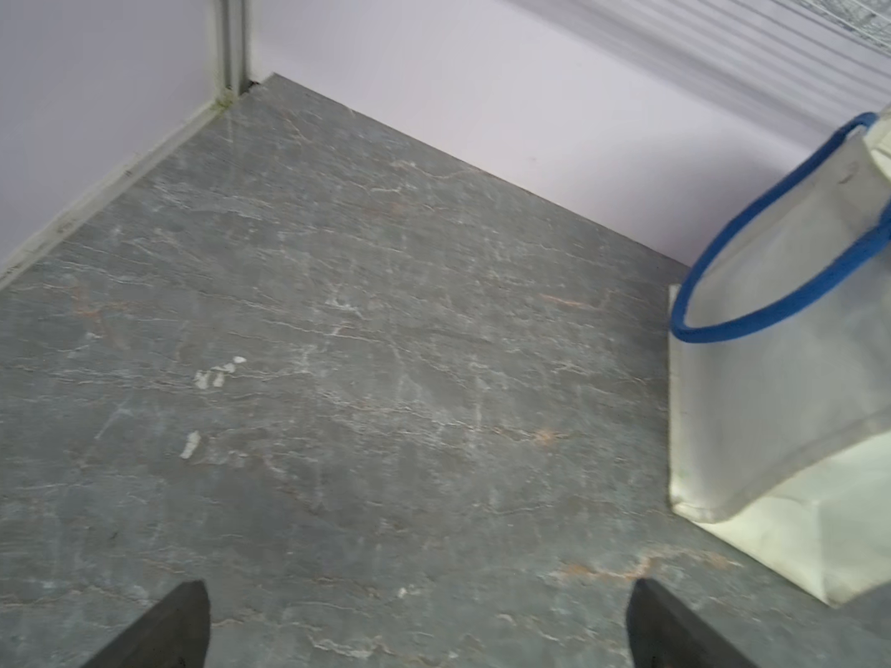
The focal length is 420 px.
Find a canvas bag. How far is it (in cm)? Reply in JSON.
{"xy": [836, 336], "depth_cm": 27.9}
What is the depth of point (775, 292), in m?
0.327
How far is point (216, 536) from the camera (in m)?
0.247
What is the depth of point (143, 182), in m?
0.381
